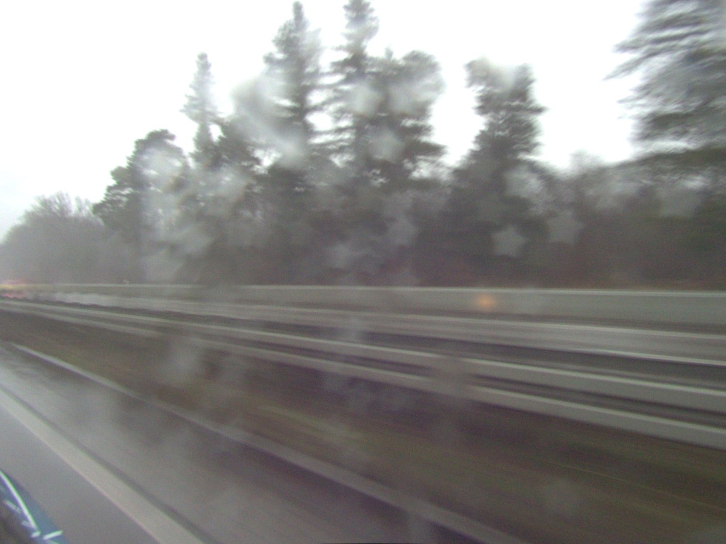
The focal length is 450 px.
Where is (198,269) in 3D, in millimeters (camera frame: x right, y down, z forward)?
(-21063, -357, 58904)

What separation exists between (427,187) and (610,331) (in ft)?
98.1

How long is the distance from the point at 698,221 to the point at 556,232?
9.24 m

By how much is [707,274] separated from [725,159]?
24.1 metres

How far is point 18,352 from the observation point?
9.38 meters

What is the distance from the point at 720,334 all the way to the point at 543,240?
105ft

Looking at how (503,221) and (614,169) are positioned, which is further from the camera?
(503,221)

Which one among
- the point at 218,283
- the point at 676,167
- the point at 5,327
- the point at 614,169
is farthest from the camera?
the point at 218,283

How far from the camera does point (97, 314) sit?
29.1ft

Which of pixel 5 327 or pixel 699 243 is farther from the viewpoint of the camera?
pixel 699 243

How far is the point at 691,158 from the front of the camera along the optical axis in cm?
1952

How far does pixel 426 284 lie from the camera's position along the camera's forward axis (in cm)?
406

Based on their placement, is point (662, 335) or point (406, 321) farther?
point (406, 321)

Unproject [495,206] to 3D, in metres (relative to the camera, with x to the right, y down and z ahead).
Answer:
(8.84, -4.19, 29.80)

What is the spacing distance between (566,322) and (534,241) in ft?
96.5

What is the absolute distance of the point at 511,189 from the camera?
106 feet

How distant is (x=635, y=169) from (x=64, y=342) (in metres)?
28.2

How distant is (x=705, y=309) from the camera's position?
101 inches

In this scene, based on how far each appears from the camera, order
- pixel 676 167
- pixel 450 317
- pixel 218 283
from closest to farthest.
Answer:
pixel 450 317
pixel 676 167
pixel 218 283

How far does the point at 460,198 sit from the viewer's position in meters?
31.5

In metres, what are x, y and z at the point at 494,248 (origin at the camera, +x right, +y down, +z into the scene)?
(9.07, -1.58, 30.81)

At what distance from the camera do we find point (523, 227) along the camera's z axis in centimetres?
3124

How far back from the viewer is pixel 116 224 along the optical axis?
2866 inches
